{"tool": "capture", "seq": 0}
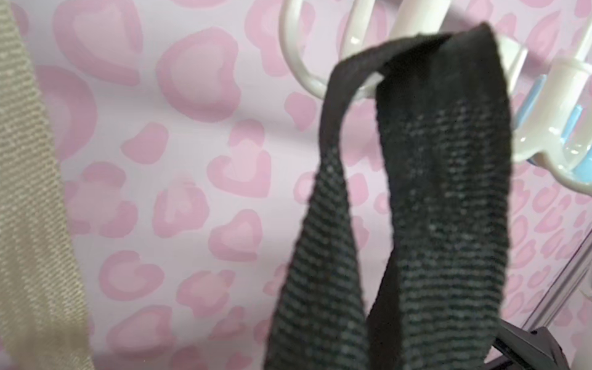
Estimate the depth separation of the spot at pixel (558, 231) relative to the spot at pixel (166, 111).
355 millimeters
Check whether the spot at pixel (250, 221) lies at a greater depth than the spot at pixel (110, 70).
Yes
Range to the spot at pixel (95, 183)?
359 millimeters
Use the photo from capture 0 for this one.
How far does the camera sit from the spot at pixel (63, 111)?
327 millimeters
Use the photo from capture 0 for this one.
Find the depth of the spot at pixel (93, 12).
308 millimeters
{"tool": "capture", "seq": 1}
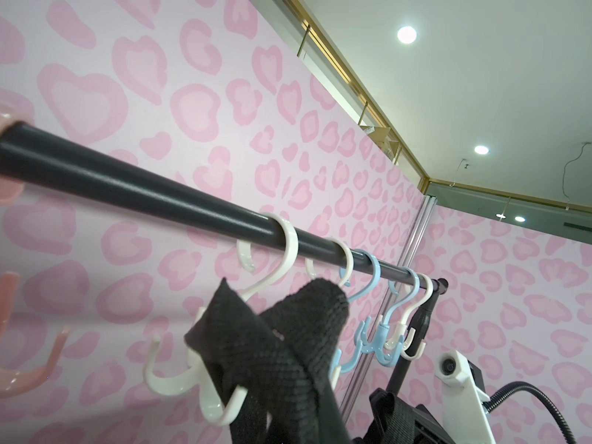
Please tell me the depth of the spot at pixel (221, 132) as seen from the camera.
375 millimeters
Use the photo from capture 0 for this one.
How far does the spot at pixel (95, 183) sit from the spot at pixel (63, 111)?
59 millimeters
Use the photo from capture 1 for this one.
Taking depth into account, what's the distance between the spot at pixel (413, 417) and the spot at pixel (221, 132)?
401 millimeters
